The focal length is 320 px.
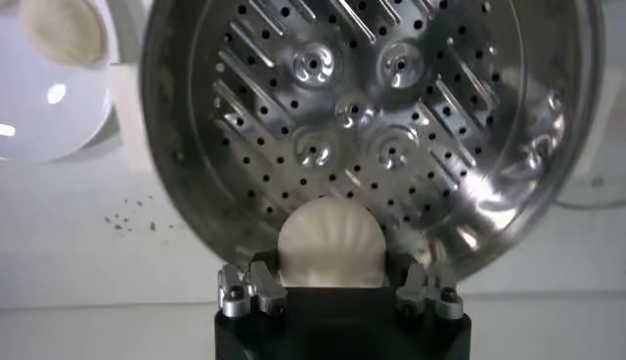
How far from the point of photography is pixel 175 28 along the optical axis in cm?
21.7

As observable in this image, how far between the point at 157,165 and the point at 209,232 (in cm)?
6.3

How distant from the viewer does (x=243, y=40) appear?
10.04 inches

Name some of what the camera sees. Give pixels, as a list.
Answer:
- round off-white dough bun (329, 245)

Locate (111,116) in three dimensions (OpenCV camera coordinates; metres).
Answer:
(-0.273, -0.086, 0.423)

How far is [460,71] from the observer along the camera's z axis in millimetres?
264

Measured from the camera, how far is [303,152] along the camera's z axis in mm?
292

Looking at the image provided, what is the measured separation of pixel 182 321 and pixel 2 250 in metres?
0.310

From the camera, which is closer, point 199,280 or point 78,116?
point 78,116

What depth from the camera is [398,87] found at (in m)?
0.268

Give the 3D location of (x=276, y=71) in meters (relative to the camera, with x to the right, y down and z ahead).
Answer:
(-0.033, -0.090, 0.264)

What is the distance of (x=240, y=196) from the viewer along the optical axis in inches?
12.16

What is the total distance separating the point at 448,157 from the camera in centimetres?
29.2

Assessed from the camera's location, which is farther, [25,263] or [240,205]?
[25,263]

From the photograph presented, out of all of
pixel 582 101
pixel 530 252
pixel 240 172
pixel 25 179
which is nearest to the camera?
pixel 582 101

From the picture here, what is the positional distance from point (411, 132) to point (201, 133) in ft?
0.605

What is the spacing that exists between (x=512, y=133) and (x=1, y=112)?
606mm

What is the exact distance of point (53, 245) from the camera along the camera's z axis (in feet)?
1.665
